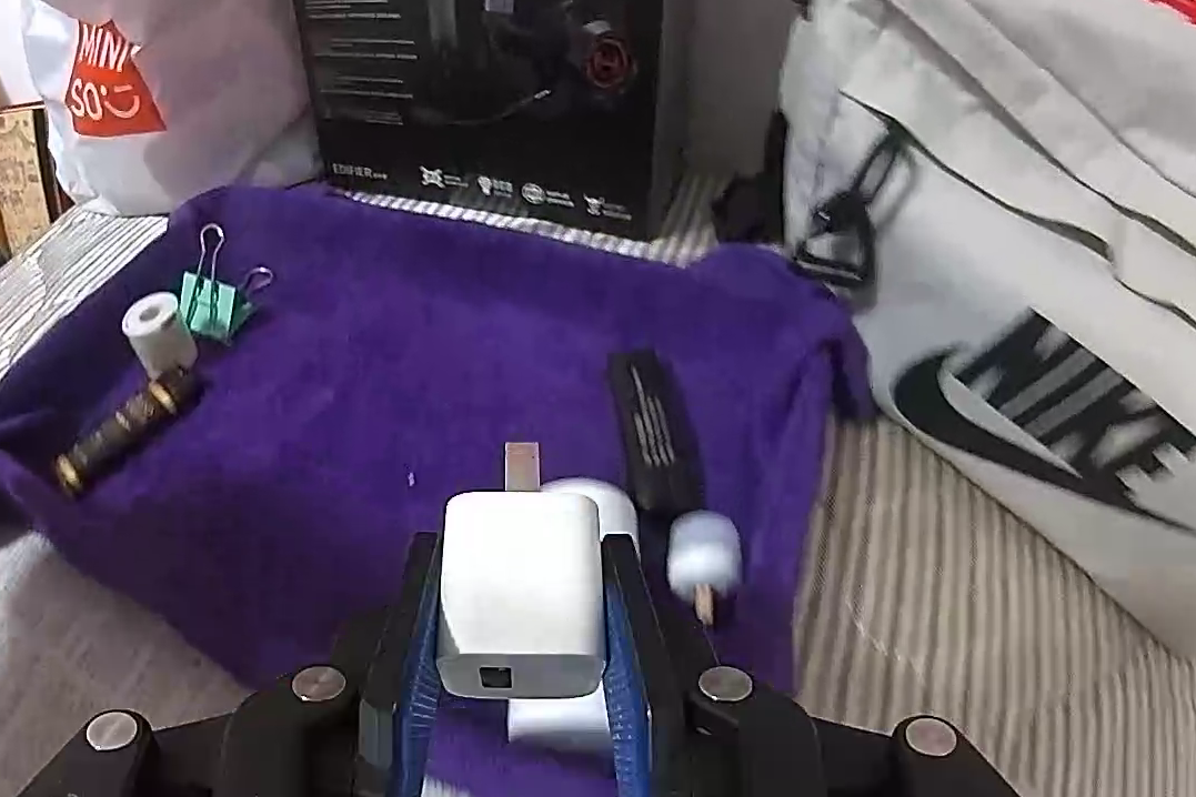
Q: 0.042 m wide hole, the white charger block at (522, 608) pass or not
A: Yep.
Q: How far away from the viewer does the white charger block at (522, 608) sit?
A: 10.0 cm.
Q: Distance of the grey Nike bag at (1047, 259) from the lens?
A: 17.3 cm.
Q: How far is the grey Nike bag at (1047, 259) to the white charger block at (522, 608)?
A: 20.1 cm.
